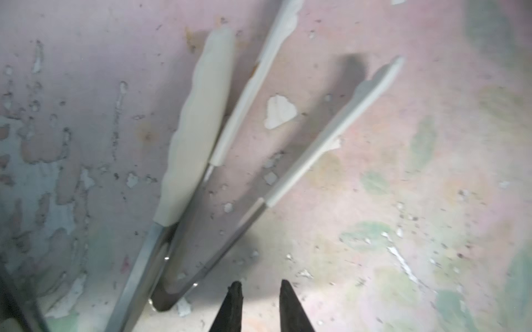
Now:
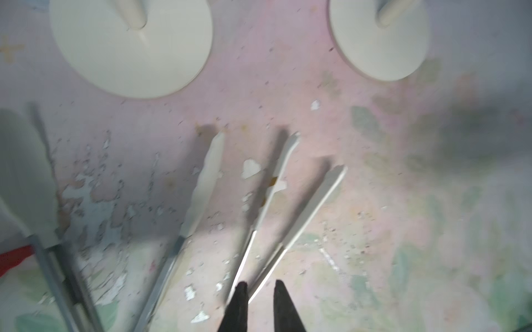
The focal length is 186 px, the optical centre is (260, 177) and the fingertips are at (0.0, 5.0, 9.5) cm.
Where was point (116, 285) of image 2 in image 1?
[73, 290]
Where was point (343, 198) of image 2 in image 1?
[436, 165]
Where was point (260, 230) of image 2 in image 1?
[292, 214]
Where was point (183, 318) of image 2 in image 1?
out of view
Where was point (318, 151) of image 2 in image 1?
[399, 82]
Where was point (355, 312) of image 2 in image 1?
out of view
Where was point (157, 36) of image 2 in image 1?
out of view
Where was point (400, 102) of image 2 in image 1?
out of view
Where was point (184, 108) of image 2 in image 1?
[166, 1]
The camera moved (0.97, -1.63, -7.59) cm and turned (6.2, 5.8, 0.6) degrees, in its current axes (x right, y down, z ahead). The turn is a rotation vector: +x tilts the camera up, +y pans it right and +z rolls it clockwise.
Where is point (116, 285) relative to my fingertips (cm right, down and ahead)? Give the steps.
Match in image 1: (73, 290)
Lens distortion: small
Corrected for the turn = (73, 290) rotated by (-6.2, -5.8, -0.6) degrees = (13, 339)
Disparity in x = 13 − 116 = -103 px
Pixels from centre = 13 − 260 = -247 px
Depth = (focal length × move right − pixels from centre × move ahead) / disparity = (186 × 0.97 − (-247) × (-7.59)) / (-103) = (180.42 − 1874.73) / (-103) = -1694.31 / (-103) = 16.4 cm
Right of the camera ≈ -12.7 cm
Down from the camera ≈ 8.9 cm
Offset = (right, down, depth) − fingertips = (-12.7, 8.9, 16.4) − (0.0, 5.0, 9.5) = (-12.7, 3.9, 6.9) cm
Between the fingers? no
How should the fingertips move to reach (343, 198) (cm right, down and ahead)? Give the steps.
Match in image 1: (436, 165)
Lens distortion: small
Corrected for the turn = (436, 165) rotated by (-6.2, -5.8, -0.6) degrees = (403, 184)
Disparity in x = 403 − 343 = 60 px
Pixels from centre = 403 − 260 = 143 px
Depth = (focal length × move right − pixels from centre × move ahead) / disparity = (186 × 0.97 − 143 × (-7.59)) / 60 = (180.42 − (-1085.37)) / 60 = 1265.79 / 60 = 21.1 cm
Right of the camera ≈ 9.5 cm
Down from the camera ≈ 2.2 cm
Offset = (right, down, depth) − fingertips = (9.5, 2.2, 21.1) − (0.0, 5.0, 9.5) = (9.5, -2.8, 11.6) cm
Between the fingers? no
